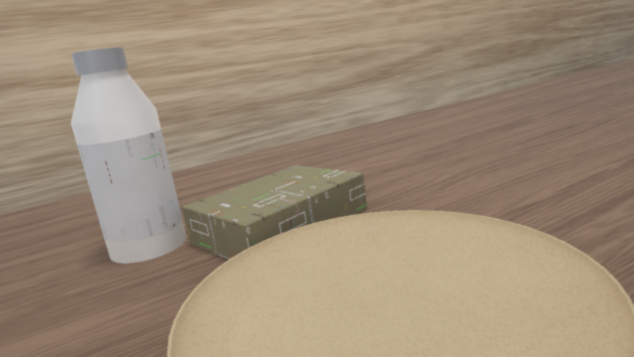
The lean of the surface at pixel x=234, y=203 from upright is 90 deg.
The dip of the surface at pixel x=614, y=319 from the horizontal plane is 34 deg.
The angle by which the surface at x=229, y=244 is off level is 90 deg.
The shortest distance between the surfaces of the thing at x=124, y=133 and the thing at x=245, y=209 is 0.7 cm.
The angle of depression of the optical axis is 16 deg.
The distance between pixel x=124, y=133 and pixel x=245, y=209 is 8.6 cm.
